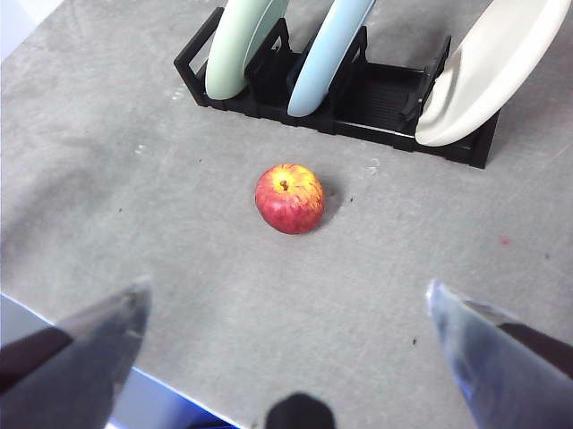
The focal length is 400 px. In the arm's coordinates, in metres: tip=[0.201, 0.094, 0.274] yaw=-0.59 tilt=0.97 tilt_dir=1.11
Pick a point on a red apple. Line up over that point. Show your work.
Red apple: at (289, 194)
Spot straight below the gripper: (347, 411)
Offset right in the image ~ -0.040 m
Offset up in the image ~ 0.190 m
Image right, in the arm's axes = (cos(yaw), sin(yaw)) = (cos(-0.59), sin(-0.59)) = (0.831, -0.556)
Image up, in the arm's axes = (-sin(yaw), cos(yaw)) = (0.556, 0.831)
Move = offset right * image right + offset up * image up = -0.040 * (0.831, -0.556) + 0.190 * (0.556, 0.831) = (0.072, 0.180) m
Target = tip + move = (0.201, 0.094) + (0.072, 0.180) = (0.273, 0.274) m
Distance to move = sqrt(0.072**2 + 0.180**2) = 0.194 m
Lined up to begin with (within 0.02 m)? 0.194 >= 0.02, so no
